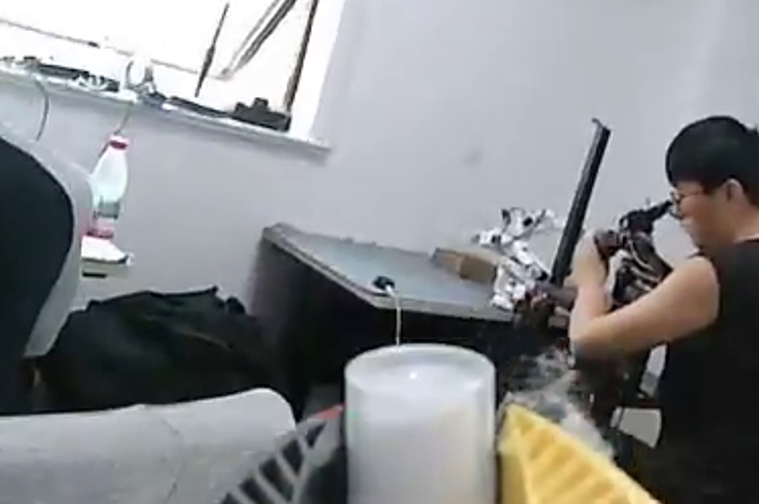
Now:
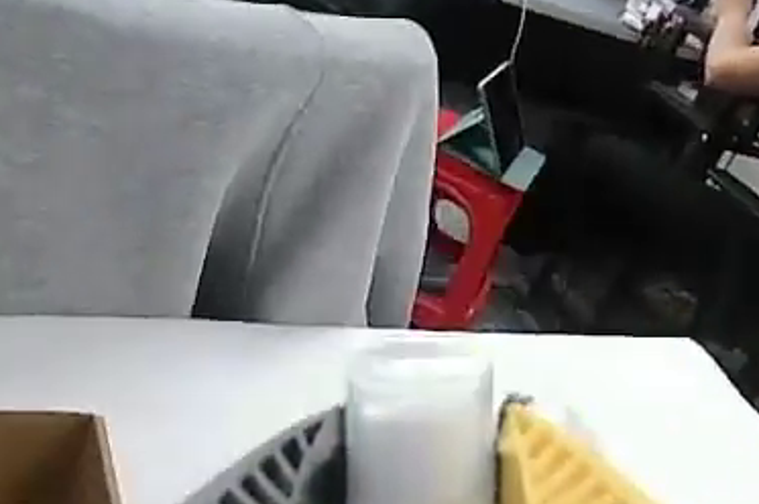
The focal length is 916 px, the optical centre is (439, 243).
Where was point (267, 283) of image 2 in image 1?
out of view
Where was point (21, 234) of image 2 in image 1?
out of view
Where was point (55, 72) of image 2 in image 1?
out of view
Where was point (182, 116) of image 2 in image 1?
out of view
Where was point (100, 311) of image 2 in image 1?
out of view
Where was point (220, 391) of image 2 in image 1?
out of view
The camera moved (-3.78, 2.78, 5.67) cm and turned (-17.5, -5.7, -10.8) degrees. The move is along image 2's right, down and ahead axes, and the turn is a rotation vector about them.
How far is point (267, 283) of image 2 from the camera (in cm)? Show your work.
Match in image 1: out of view, so can't triangulate
Depth ≈ 56.9 cm
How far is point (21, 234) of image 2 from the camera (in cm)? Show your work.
Match in image 1: out of view, so can't triangulate
Depth ≈ 46.0 cm
